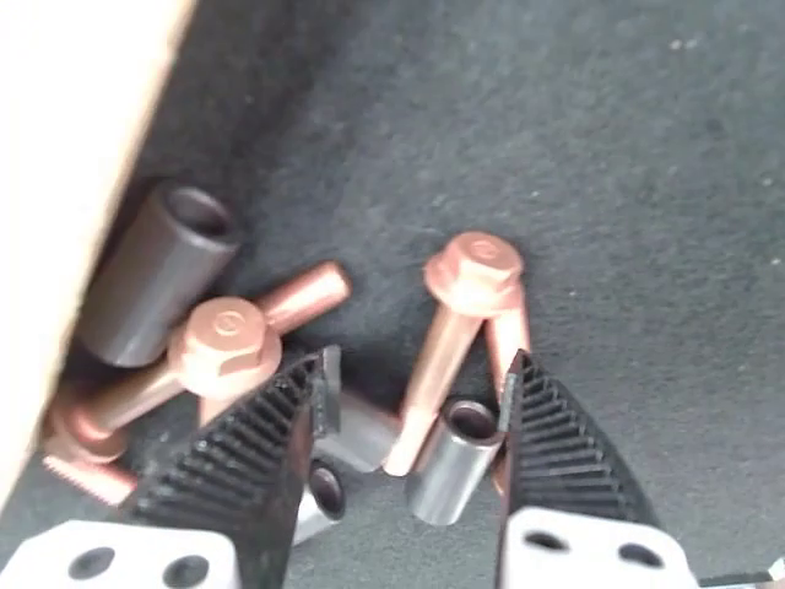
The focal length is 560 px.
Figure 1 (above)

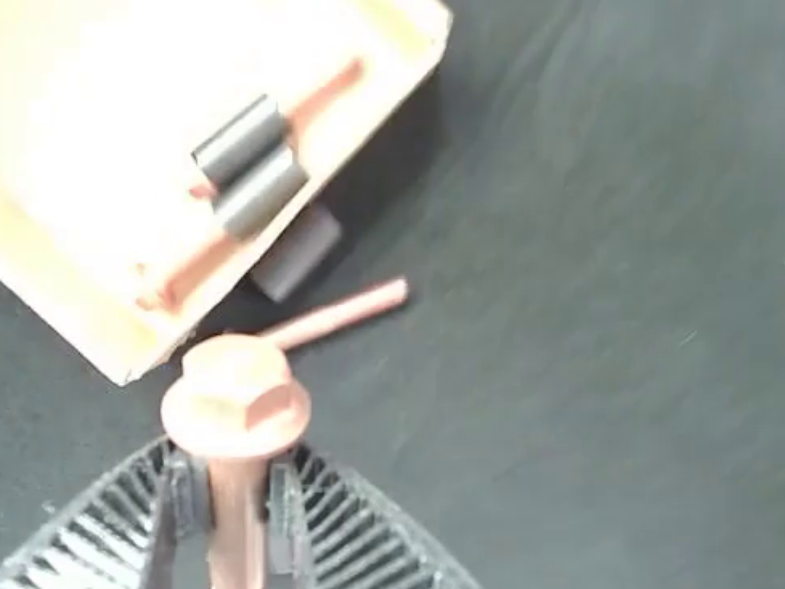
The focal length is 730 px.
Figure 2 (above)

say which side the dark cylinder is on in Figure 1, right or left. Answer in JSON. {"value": "left"}
